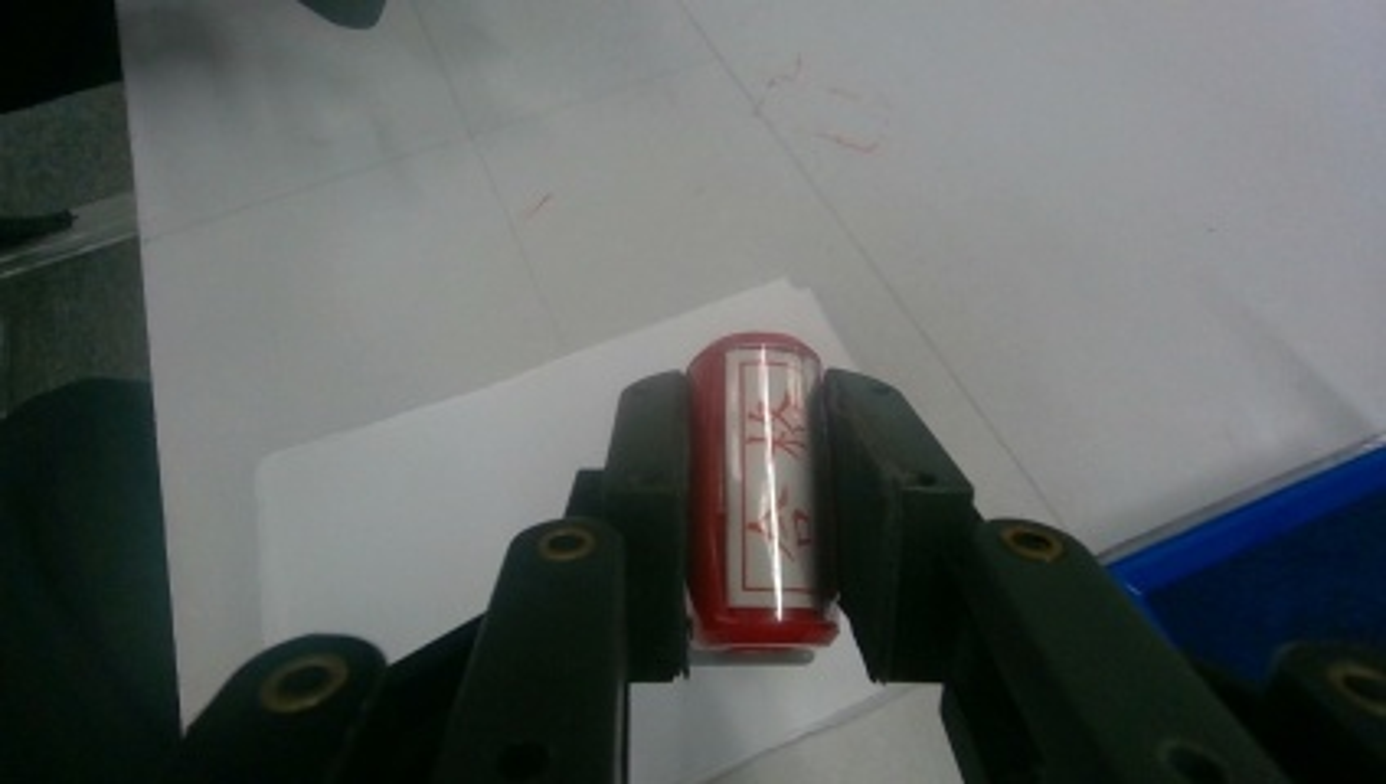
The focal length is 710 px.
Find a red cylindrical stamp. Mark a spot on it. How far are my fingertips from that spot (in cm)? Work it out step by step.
Where the fingertips would meet: at (747, 445), depth ≈ 11.2 cm
Red cylindrical stamp: at (756, 573), depth ≈ 9.1 cm
Forward = object depth − fingertip depth = 9.1 − 11.2 = -2.1 cm
Right of the fingertips ≈ 0.0 cm
Down from the fingertips ≈ 1.5 cm
Total distance = √(forward² + right² + down²) = √((-2.1)² + 0.0² + 1.5²) = 2.6 cm
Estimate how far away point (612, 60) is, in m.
0.253
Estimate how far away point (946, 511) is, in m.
0.075
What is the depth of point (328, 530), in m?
0.170
